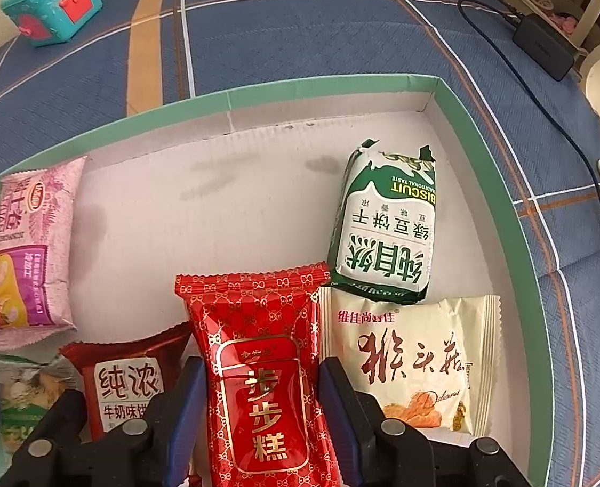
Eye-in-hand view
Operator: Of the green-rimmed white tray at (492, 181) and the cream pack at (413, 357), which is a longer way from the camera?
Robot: The green-rimmed white tray
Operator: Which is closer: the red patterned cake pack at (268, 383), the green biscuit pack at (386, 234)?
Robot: The red patterned cake pack
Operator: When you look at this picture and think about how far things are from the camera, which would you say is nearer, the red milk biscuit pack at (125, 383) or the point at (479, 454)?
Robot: The point at (479, 454)
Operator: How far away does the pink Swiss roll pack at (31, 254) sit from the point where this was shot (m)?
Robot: 0.114 metres
